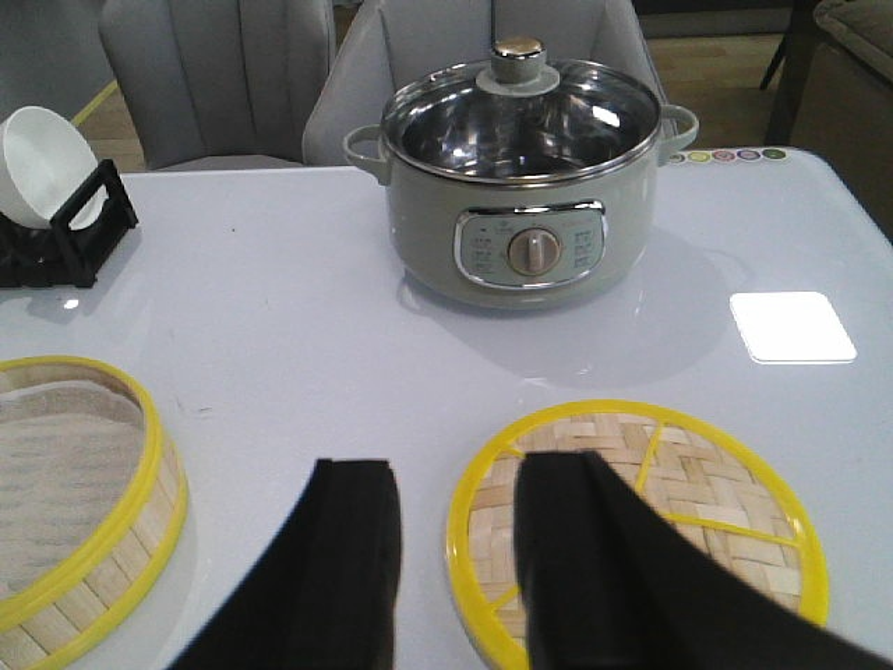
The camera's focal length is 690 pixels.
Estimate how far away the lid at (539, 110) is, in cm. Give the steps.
Actual size ≈ 23.4 cm
Edges: (384, 110), (659, 110)
Size in pixels = 659 − 384 = 275 px
Distance from the camera = focal length × actual size ÷ size in pixels = 690 × 23.4 ÷ 275 = 58.7 cm
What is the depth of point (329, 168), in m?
0.836
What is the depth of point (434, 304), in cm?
62.7
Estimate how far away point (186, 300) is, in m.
0.653
